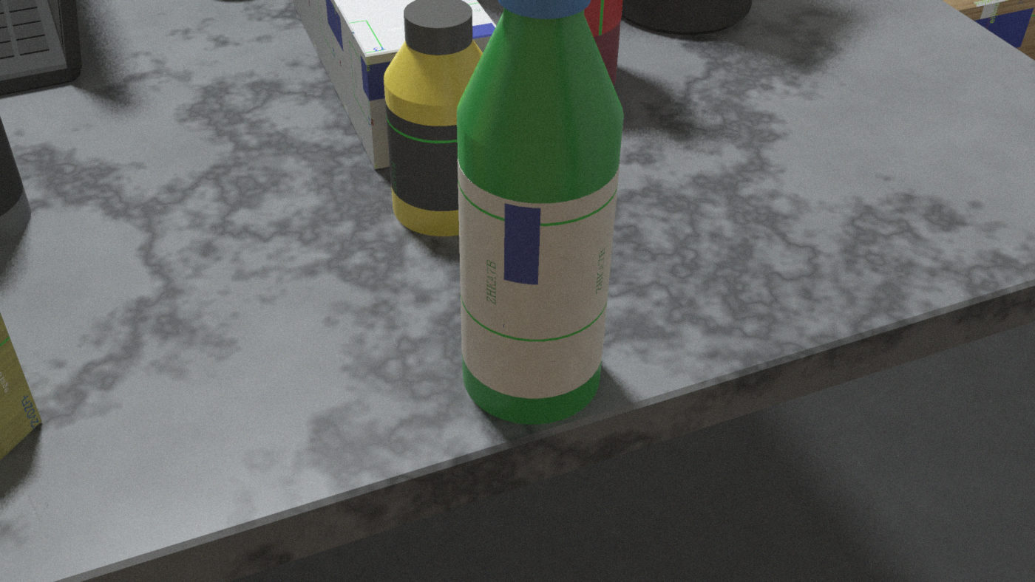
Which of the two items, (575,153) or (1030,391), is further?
(1030,391)

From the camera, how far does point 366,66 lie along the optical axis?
54.0 centimetres

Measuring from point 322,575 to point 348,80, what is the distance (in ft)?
3.092

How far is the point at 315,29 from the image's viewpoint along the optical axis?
2.157 feet

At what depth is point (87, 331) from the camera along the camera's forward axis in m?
0.483

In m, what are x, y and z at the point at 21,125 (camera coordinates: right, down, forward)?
(-0.268, -0.090, 0.606)

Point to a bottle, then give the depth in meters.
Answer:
[428,113], 0.493 meters

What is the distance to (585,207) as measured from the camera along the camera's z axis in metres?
0.382

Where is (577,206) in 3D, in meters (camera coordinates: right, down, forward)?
(0.020, -0.029, 0.380)

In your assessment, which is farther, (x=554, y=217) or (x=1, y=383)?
(x=1, y=383)

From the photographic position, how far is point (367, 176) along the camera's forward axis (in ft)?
1.885

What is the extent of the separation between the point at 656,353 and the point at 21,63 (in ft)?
1.320

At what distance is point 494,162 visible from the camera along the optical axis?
37.0 cm

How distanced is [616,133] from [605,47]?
256 millimetres

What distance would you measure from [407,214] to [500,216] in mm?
161

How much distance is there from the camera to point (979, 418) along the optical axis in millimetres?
1618

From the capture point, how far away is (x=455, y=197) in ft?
1.718

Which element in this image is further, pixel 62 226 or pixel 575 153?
pixel 62 226
